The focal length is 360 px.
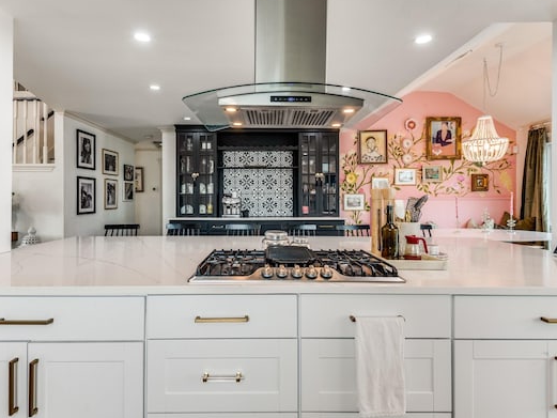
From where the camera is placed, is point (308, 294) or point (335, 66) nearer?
point (308, 294)

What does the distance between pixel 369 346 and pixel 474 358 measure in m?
0.36

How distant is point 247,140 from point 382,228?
4531mm

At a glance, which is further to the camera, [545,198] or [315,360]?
[545,198]

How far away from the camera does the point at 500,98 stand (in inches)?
231

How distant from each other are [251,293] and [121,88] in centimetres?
347

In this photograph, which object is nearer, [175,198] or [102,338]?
[102,338]

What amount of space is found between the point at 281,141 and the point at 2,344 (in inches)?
206

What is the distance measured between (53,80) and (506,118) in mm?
6661

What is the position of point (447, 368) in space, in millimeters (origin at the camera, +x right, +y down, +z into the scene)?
(553, 523, 1209)

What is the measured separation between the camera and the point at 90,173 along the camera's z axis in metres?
5.53

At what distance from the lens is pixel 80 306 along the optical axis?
3.85 feet

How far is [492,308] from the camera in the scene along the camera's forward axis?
1209 mm

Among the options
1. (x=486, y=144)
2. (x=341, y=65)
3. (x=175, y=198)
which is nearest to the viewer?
(x=341, y=65)

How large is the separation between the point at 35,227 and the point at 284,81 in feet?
15.2

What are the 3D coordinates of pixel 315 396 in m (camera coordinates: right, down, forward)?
(0.12, 0.61, 1.20)

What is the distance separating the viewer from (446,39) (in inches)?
104

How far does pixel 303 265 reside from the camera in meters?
1.44

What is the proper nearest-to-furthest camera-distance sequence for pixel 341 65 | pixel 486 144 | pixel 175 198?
1. pixel 341 65
2. pixel 486 144
3. pixel 175 198

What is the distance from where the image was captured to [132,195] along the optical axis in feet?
23.8

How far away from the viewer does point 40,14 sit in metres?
2.18

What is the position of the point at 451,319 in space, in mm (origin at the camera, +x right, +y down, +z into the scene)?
(568, 362, 1212)

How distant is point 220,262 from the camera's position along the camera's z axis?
149 centimetres
